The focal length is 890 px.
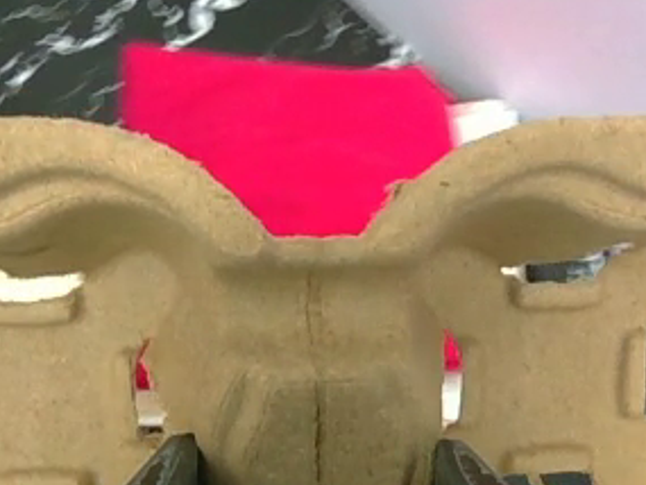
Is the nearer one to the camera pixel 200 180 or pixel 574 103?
pixel 200 180

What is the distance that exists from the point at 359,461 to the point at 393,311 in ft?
0.078

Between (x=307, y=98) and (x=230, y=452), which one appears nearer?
(x=230, y=452)

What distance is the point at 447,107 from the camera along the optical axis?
2.118 feet

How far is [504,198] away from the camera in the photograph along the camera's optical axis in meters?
0.137

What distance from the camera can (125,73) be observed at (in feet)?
1.941

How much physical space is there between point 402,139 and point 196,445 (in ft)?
1.627

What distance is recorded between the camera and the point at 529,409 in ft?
0.598

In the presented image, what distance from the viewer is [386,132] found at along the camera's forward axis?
2.023ft

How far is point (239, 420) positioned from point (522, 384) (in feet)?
0.239

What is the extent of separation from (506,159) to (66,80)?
0.564 m

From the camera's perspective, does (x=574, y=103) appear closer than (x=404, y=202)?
No

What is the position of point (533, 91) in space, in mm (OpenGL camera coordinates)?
(151, 106, -646)

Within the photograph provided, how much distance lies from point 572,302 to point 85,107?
0.522m

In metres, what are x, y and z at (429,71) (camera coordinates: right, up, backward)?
(0.084, 0.132, -0.713)

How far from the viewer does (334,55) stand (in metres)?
0.701

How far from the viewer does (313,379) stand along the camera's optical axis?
131mm

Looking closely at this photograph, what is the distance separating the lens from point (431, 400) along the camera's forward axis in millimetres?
141

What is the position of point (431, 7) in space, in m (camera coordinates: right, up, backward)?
(0.080, 0.169, -0.668)

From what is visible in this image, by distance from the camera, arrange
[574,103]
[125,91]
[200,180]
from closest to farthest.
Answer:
1. [200,180]
2. [125,91]
3. [574,103]

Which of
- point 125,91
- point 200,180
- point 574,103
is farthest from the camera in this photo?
point 574,103

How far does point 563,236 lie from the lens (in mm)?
153

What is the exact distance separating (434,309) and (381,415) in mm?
39
